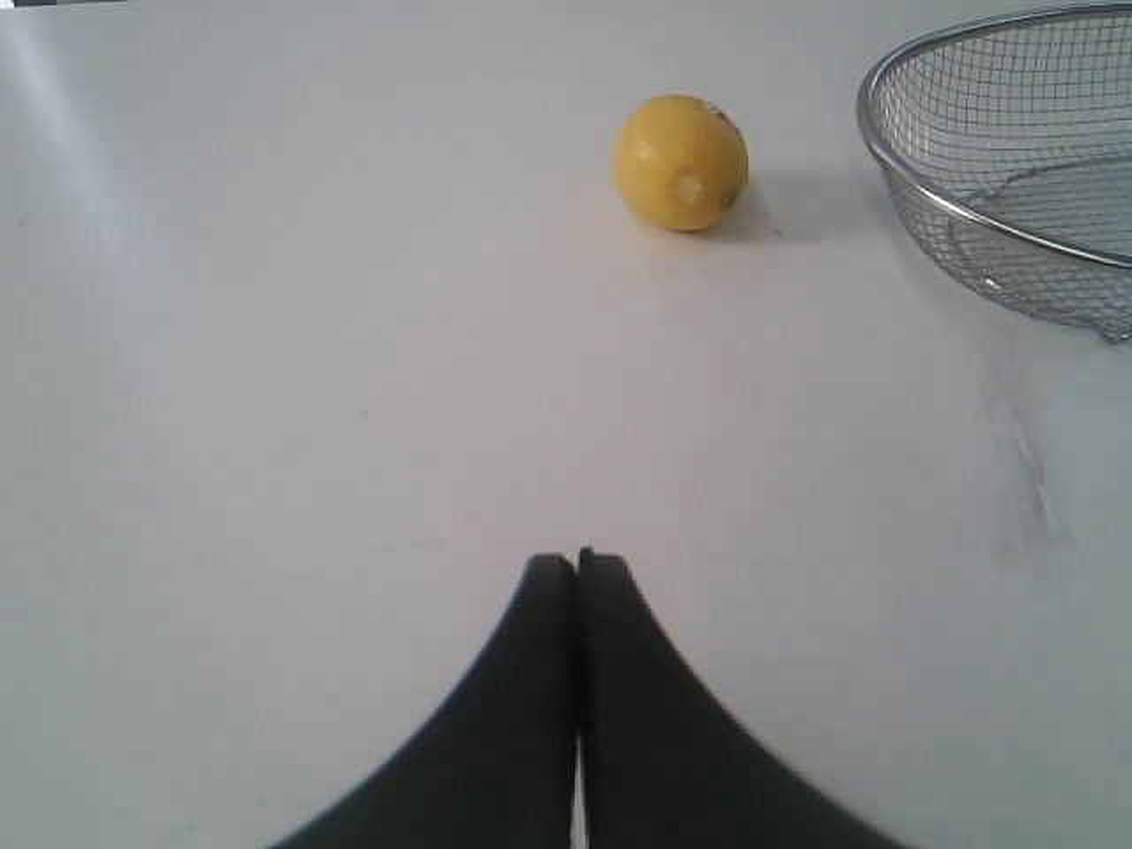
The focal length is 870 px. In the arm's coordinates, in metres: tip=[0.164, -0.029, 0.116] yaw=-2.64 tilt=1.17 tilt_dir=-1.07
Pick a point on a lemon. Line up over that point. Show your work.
Lemon: pixel (681, 163)
Going straight down, the gripper lands: below the image
Error right in the image: about 0.047 m
Error up in the image: about 0.263 m
Image right, in the arm's axes = (cos(yaw), sin(yaw)) = (cos(-2.64), sin(-2.64)) = (-0.877, -0.481)
Image up, in the arm's axes = (-sin(yaw), cos(yaw)) = (0.481, -0.877)
Move = error right * image right + error up * image up = 0.047 * (-0.877, -0.481) + 0.263 * (0.481, -0.877) = (0.085, -0.253) m
Goal = tip + move = (0.164, -0.029) + (0.085, -0.253) = (0.249, -0.282) m
Distance to move = sqrt(0.085^2 + (-0.253)^2) = 0.267 m
Lined up already (within 0.02 m)? 0.267 >= 0.02, so no
